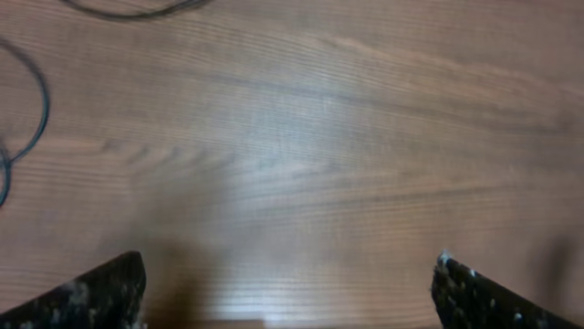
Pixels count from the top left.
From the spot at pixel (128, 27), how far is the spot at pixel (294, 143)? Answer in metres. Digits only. 0.223
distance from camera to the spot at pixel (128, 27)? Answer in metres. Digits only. 0.320
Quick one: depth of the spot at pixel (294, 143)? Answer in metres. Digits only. 0.356
